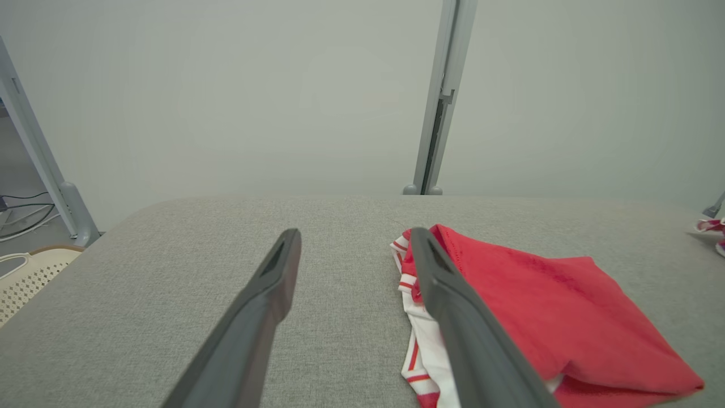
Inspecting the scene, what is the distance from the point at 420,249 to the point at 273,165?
73.4 centimetres

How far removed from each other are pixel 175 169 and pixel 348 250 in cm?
66.7

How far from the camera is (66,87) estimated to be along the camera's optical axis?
0.610 meters

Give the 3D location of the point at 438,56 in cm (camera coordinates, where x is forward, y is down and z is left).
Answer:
(65.1, -38.3, -17.8)

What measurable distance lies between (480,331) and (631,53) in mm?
972

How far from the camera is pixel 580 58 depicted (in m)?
0.655

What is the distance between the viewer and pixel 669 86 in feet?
2.267

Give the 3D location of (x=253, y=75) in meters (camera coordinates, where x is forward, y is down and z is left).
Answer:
(0.644, -0.334, 0.259)

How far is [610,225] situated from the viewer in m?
0.429

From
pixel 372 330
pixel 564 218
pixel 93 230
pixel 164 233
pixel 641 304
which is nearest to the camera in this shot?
pixel 372 330

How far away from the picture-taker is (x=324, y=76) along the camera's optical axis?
657 mm

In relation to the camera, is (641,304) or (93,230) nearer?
(641,304)

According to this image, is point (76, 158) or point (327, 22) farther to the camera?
point (76, 158)

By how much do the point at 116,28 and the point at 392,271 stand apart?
78.5 cm

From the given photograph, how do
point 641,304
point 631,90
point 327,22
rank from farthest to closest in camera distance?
point 631,90 → point 327,22 → point 641,304

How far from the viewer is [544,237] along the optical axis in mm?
376

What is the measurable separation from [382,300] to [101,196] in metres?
0.928

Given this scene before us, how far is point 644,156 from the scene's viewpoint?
31.17 inches

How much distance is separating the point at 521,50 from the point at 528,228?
1.653 feet

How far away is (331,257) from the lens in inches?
12.48

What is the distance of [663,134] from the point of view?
759mm

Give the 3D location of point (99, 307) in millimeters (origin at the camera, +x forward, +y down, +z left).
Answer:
(250, 86, 250)

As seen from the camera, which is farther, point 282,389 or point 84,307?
point 84,307
